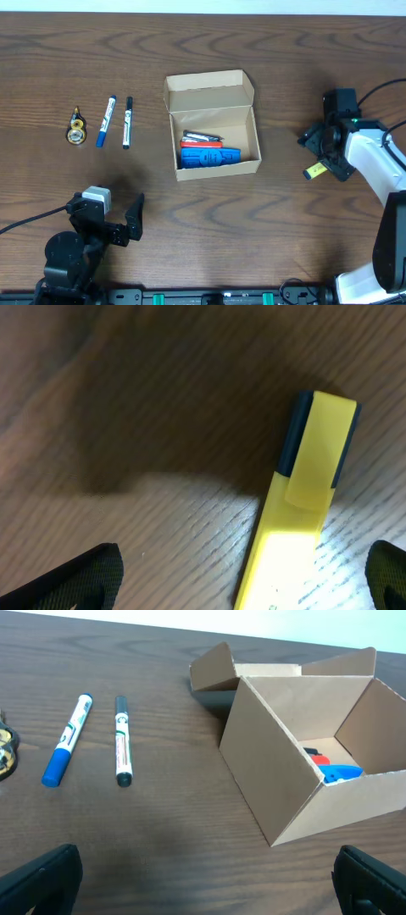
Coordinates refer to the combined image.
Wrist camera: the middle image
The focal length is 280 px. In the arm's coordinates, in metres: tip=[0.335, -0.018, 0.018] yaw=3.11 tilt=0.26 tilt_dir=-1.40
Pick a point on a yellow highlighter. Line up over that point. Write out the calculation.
Yellow highlighter: at (314, 461)
Going straight down, the gripper lands at: (245, 526)
Gap right in the image ~ 0.026 m
Gap up in the image ~ 0.033 m
Image right, in the arm's axes = (cos(yaw), sin(yaw)) = (cos(3.11), sin(3.11)) = (-1.000, 0.032)
Image up, in the arm's axes = (-sin(yaw), cos(yaw)) = (-0.032, -1.000)
Move = gap right * image right + gap up * image up = 0.026 * (-1.000, 0.032) + 0.033 * (-0.032, -1.000) = (-0.027, -0.032) m
Goal = tip + move = (0.335, -0.018) + (-0.027, -0.032) = (0.308, -0.050) m
Distance to move = sqrt((-0.027)**2 + (-0.032)**2) = 0.042 m
Lined up already (within 0.02 m)? 0.042 >= 0.02, so no
